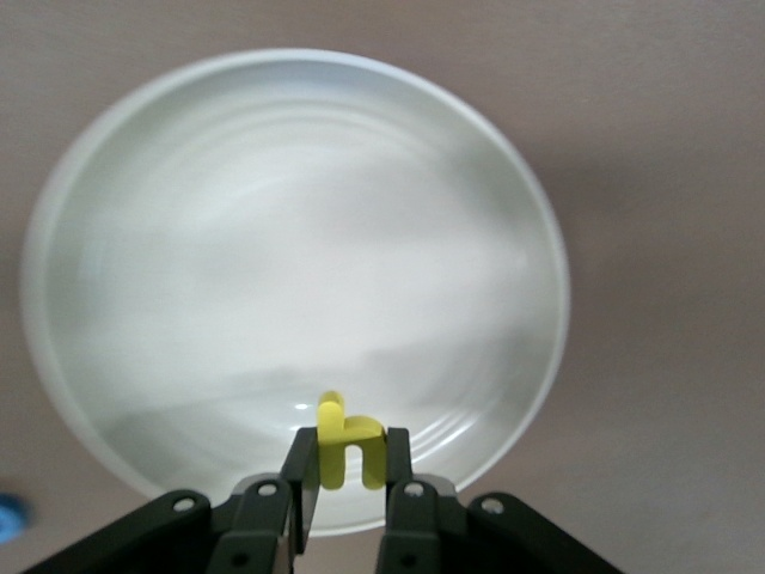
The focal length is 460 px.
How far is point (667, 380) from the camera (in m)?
0.226
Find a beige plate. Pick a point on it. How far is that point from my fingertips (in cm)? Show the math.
Where the fingertips would meet: pixel (354, 457), depth ~ 16.4 cm
Beige plate: pixel (299, 229), depth ~ 18.2 cm
Forward = object depth - fingertip depth = 18.2 - 16.4 = 1.8 cm
Right of the fingertips ~ -2.3 cm
Down from the fingertips ~ -8.3 cm
Straight-line distance = sqrt(forward**2 + right**2 + down**2) = sqrt(1.8**2 + (-2.3)**2 + (-8.3)**2) = 8.8 cm
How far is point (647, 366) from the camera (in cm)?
22.2
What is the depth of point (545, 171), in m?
0.186
